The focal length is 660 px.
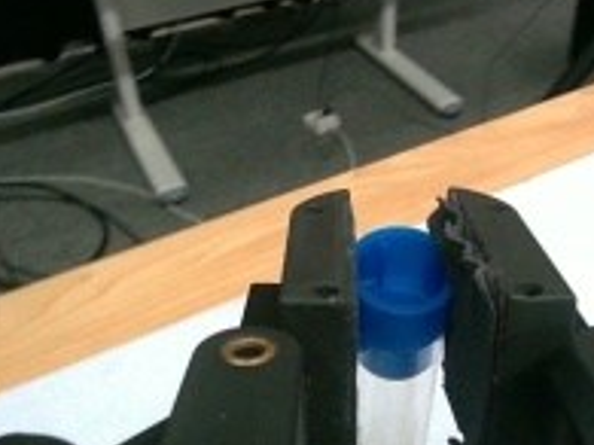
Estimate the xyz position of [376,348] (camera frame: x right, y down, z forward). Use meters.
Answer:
(0.011, 0.018, 0.094)

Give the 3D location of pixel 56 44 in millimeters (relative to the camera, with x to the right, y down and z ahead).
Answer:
(-717, -534, 2025)

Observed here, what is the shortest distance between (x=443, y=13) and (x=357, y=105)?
2.171 ft

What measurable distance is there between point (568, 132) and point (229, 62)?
1.582 m

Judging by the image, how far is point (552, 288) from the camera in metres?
0.074

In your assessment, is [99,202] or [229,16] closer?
[99,202]

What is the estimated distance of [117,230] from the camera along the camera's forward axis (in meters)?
1.418

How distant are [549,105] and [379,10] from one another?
136.2cm

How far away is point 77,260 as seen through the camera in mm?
1353

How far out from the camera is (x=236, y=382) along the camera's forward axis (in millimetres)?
66

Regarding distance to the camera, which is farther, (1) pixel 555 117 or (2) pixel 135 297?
(1) pixel 555 117

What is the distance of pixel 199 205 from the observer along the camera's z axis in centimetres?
145.8

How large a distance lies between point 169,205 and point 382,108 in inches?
24.48

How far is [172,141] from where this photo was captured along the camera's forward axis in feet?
5.493

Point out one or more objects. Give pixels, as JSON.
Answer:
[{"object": "blue-capped clear plastic tube", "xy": [397, 364]}]

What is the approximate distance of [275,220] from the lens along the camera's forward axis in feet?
1.506

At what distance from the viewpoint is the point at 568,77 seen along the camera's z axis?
5.197 ft

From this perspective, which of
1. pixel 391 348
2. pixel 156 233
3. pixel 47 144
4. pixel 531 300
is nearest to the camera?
pixel 531 300
